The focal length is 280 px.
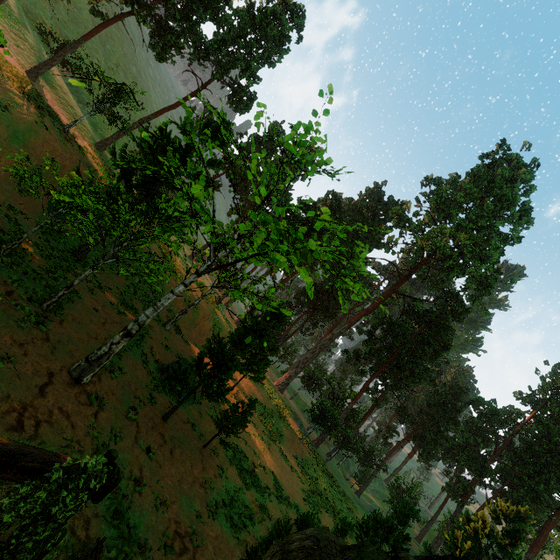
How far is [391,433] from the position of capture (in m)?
47.2

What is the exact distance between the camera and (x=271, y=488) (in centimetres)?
1853

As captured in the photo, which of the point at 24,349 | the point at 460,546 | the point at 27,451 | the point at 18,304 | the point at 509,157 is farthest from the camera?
the point at 509,157

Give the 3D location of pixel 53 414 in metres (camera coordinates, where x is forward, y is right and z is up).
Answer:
(8.72, -7.04, -4.18)

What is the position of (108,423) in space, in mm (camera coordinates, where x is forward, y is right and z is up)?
(10586, -6500, -5409)

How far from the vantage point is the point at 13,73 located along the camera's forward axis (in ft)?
70.1

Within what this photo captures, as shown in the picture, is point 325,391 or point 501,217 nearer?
point 501,217

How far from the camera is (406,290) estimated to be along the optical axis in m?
59.2

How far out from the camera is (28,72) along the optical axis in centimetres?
2522

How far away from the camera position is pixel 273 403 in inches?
1319

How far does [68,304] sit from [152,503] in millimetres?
9816

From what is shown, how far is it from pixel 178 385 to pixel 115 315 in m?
6.84

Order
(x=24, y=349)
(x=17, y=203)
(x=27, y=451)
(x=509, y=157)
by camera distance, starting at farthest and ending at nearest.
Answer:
1. (x=509, y=157)
2. (x=17, y=203)
3. (x=24, y=349)
4. (x=27, y=451)

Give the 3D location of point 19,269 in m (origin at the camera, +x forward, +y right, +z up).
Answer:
(12.62, -11.74, 0.49)

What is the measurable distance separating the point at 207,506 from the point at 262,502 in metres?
5.70

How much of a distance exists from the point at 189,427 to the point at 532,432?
4966 cm

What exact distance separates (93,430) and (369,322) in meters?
57.3

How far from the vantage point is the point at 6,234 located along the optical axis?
44.3ft

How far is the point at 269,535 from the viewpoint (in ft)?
33.7

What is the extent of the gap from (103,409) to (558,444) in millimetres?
53915

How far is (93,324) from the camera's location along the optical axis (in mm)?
14422

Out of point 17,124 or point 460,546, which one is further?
point 460,546
